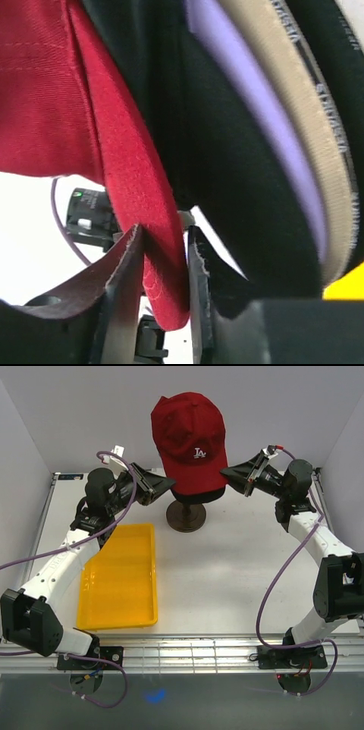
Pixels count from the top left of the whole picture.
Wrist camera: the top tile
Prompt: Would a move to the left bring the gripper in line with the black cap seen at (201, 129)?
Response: no

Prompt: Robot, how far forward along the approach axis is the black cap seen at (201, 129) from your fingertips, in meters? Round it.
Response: about 0.01 m

